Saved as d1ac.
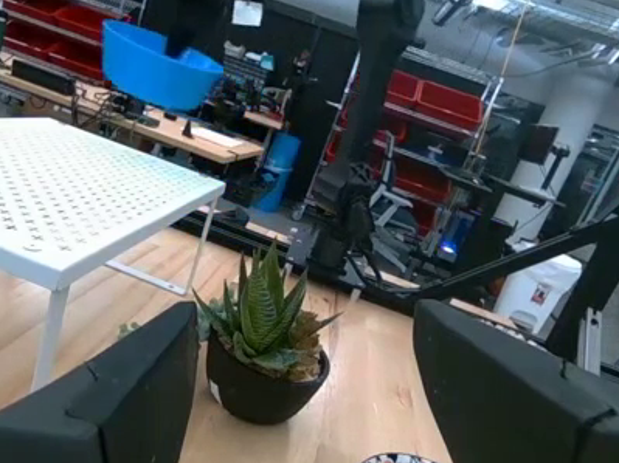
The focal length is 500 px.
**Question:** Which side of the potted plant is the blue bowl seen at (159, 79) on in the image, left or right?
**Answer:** Left

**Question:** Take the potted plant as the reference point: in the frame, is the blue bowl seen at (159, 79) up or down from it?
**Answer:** Up

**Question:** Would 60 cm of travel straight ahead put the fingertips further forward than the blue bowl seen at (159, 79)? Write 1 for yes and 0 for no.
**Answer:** 1

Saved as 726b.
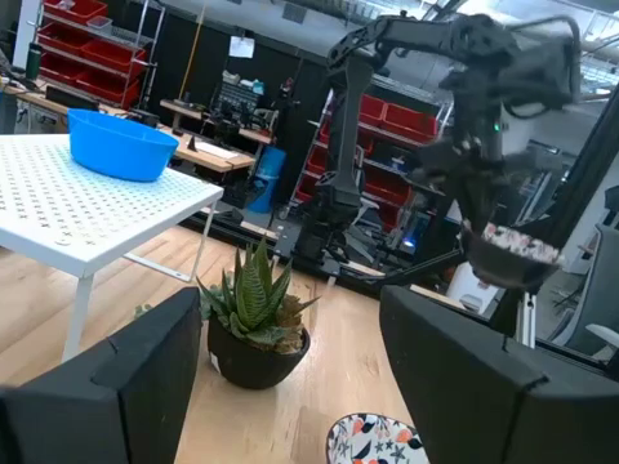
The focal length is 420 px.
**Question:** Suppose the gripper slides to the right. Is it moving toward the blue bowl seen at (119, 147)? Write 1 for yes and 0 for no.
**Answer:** 0

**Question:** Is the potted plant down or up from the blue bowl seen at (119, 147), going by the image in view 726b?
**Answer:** Down

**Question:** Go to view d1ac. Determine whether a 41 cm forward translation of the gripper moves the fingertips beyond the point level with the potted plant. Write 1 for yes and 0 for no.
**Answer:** 1

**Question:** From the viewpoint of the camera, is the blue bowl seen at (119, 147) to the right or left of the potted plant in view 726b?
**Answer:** Left

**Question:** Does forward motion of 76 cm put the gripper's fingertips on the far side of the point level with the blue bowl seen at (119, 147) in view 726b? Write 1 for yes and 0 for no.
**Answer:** 1

